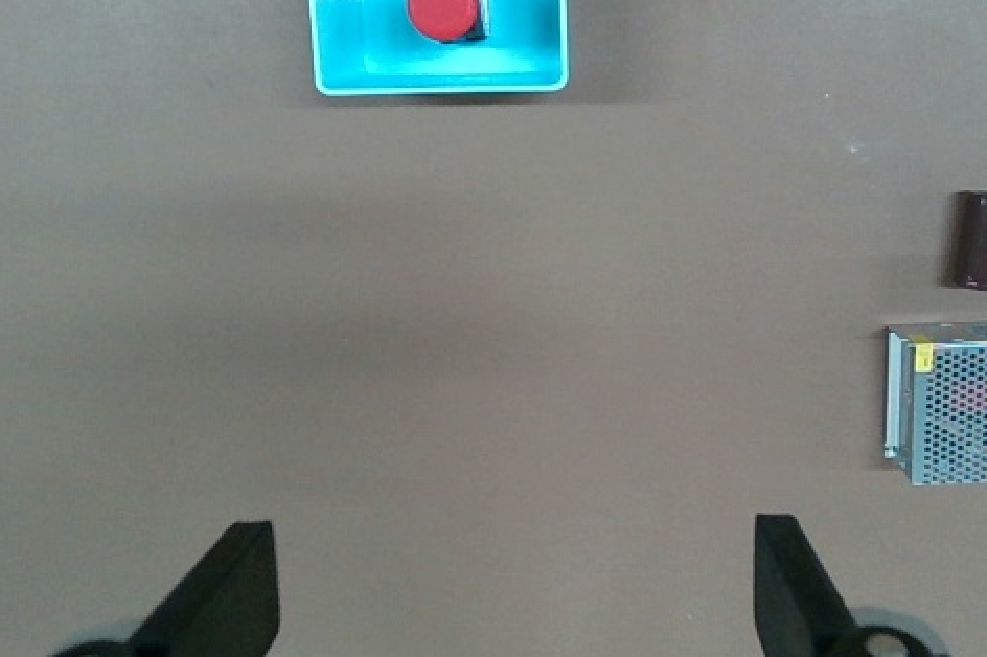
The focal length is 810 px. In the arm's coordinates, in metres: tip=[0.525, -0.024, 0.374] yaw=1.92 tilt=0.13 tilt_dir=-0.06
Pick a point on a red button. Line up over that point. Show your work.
Red button: pixel (442, 1)
Spot straight below the gripper: (585, 202)
Gap right in the picture ≈ -0.073 m
Gap up in the picture ≈ 0.127 m
Picture right, in the arm's axes = (cos(yaw), sin(yaw)) = (cos(1.92), sin(1.92)) = (-0.342, 0.940)
Picture up, in the arm's axes = (-sin(yaw), cos(yaw)) = (-0.940, -0.342)
Move = gap right × picture right + gap up × picture up = -0.073 × (-0.342, 0.940) + 0.127 × (-0.940, -0.342) = (-0.094, -0.112) m
Goal = tip + move = (0.525, -0.024) + (-0.094, -0.112) = (0.431, -0.136) m
Distance to move = √((-0.094)² + (-0.112)²) = 0.146 m
Lined up before moving (within 0.02 m)? 0.146 ≥ 0.02, so no
